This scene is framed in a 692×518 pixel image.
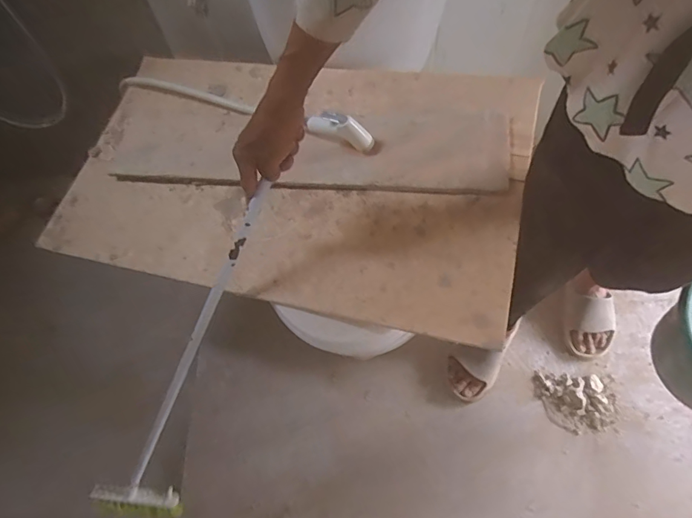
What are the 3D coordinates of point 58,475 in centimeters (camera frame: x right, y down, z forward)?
(-62.1, 47.1, 97.2)

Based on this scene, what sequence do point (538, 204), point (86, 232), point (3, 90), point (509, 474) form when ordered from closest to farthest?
point (538, 204)
point (86, 232)
point (509, 474)
point (3, 90)

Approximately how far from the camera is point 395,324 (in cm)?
59.3

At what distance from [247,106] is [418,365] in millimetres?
665

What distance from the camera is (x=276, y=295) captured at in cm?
66.2

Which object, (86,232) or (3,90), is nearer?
(86,232)

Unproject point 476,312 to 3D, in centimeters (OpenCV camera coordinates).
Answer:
(17.4, 7.2, 57.6)

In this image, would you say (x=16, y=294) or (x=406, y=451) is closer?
(x=406, y=451)

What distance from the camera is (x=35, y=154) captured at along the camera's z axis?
1.136 m

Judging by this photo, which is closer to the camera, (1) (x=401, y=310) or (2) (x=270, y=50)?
(1) (x=401, y=310)

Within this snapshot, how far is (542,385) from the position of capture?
3.197 feet

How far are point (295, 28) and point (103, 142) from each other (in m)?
0.604

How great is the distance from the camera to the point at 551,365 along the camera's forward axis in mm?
997

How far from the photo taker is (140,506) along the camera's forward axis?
0.836 m

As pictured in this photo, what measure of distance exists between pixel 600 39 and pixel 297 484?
2.959 feet

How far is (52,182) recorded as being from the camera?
47.36 inches

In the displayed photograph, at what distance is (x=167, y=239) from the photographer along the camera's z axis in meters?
0.737

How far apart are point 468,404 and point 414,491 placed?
0.711 ft

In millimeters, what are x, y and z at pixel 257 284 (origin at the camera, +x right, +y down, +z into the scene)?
(-134, 40, 670)

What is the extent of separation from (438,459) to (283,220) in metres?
0.611

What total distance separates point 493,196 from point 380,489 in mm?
641

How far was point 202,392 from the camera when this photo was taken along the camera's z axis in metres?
1.010

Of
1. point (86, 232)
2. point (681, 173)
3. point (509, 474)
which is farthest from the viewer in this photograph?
point (509, 474)
